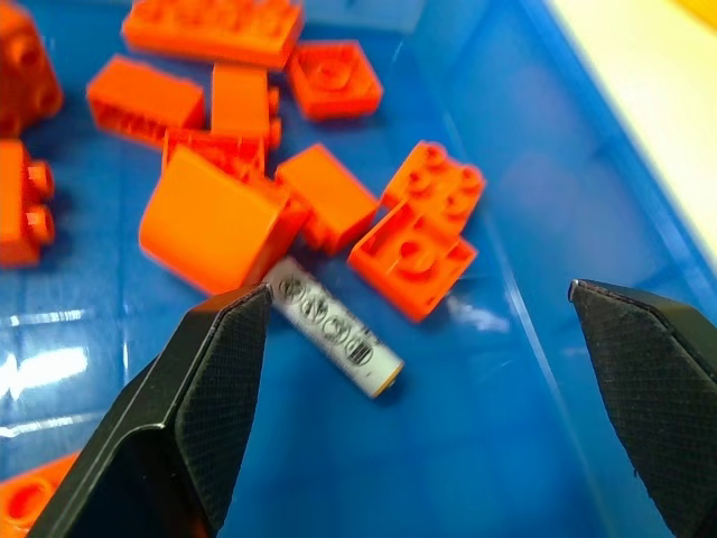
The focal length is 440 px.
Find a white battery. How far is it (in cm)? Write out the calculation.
Pixel: (303, 299)
Edge pixels: (271, 271), (391, 384)
Span in pixels = √((391 - 271)² + (384 - 271)²) = 165 px
Physical span ≈ 4.8 cm
Distance from the camera = focal length × physical span / span in pixels = 440 × 4.8 / 165 = 12.8 cm
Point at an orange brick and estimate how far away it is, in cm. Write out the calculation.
Pixel: (138, 101)
Edge pixels: (132, 139), (158, 71)
Span in pixels = √((158 - 132)² + (139 - 71)²) = 73 px
Physical span ≈ 2.5 cm
Distance from the camera = focal length × physical span / span in pixels = 440 × 2.5 / 73 = 15.1 cm
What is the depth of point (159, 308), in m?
0.12
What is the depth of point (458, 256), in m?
0.15
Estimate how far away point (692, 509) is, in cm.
6.4
